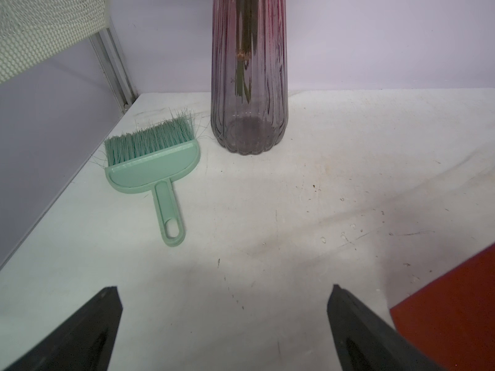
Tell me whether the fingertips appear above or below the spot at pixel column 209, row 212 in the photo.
Below
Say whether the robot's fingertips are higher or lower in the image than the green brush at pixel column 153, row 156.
Lower
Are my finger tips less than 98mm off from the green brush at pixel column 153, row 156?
No
